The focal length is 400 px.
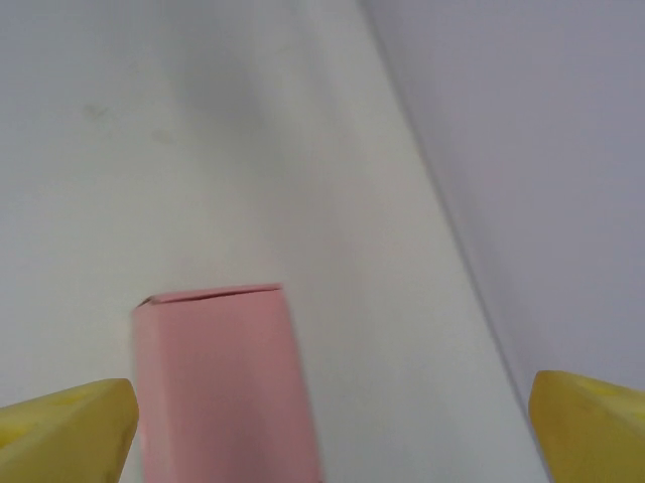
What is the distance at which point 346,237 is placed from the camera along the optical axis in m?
0.42

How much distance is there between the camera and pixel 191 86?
376 millimetres

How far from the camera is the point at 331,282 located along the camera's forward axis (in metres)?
0.39

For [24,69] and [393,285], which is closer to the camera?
[24,69]

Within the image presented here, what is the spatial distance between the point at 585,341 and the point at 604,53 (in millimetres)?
319

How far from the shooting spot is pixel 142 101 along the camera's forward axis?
340 millimetres

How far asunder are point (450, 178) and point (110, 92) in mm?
438

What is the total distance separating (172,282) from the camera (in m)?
0.30

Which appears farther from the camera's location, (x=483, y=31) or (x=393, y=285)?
(x=483, y=31)

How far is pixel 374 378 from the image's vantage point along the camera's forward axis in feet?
1.24

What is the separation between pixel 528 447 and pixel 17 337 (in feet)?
1.74

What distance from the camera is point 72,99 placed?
0.30 metres

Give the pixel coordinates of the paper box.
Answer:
(227, 382)

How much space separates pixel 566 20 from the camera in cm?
43.4

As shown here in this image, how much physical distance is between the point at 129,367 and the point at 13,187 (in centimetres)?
14.4

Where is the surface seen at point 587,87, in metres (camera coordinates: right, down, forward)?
(0.288, -0.169, 0.427)

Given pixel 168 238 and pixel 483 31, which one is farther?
pixel 483 31

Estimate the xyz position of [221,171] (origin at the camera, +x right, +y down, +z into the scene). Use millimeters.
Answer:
(-95, -64, 361)
